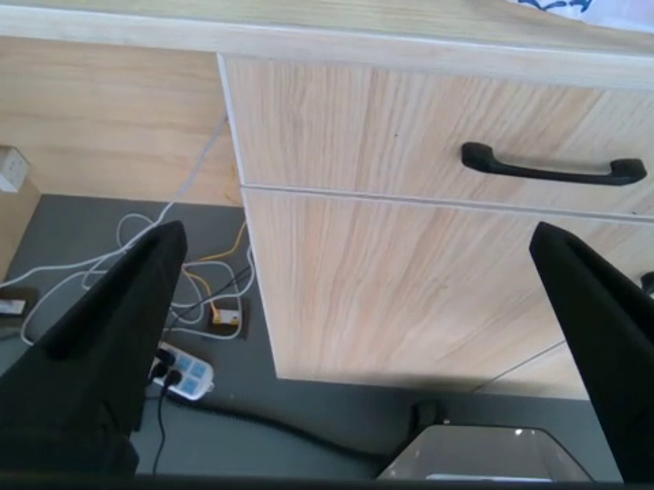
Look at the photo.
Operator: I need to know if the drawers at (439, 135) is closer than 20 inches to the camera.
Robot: yes
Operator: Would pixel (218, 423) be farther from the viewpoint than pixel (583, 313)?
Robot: yes
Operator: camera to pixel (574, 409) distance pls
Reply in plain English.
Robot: Approximately 37 inches.
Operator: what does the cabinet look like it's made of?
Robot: it looks like light wood or a wood-effect board.
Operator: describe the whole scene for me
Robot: a light wood-grain desk or counter with drawers stands on a grey floor. to the left, under the top, there's a messy bunch of white, yellow and black cables and a white power strip with plugs in it. black gripper fingers come in from both sides, and a greyish device-like object sits at the bottom.
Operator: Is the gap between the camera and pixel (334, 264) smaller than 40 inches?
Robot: yes
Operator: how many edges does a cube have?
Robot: twelve edges
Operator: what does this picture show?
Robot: it shows a pale wooden cabinet with dark handles beside a grey floor with tangled cables and a power strip, seen between two black gripper fingers.
